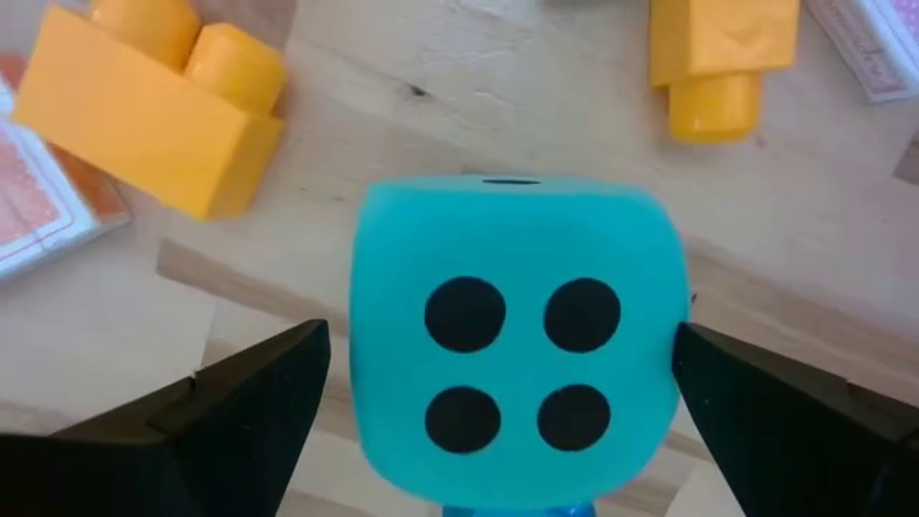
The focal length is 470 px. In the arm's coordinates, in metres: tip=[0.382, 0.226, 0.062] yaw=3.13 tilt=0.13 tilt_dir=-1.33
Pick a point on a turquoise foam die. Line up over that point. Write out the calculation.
Turquoise foam die: at (510, 338)
Where the gripper would land: (505, 340)
Error right in the image ≈ 0.001 m
Error up in the image ≈ 0.003 m
Image right, in the arm's axes = (cos(yaw), sin(yaw)) = (cos(3.13), sin(3.13)) = (-1.000, 0.012)
Image up, in the arm's axes = (-sin(yaw), cos(yaw)) = (-0.012, -1.000)
Move = error right * image right + error up * image up = 0.001 * (-1.000, 0.012) + 0.003 * (-0.012, -1.000) = (-0.001, -0.003) m
Goal = tip + move = (0.382, 0.226) + (-0.001, -0.003) = (0.381, 0.223) m
Length of the move = sqrt((-0.001)^2 + (-0.003)^2) = 0.003 m
Lined up already (within 0.02 m)? 0.003 < 0.02, so yes
